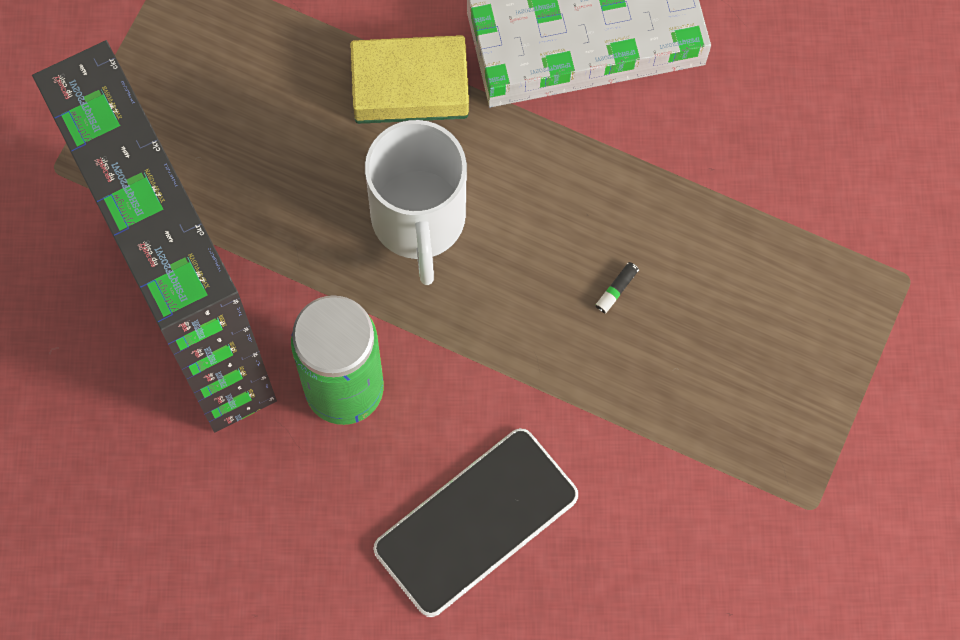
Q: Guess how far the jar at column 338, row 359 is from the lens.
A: 134 centimeters
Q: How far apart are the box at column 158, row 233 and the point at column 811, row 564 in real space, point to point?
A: 56 centimeters
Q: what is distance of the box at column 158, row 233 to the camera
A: 122 centimeters
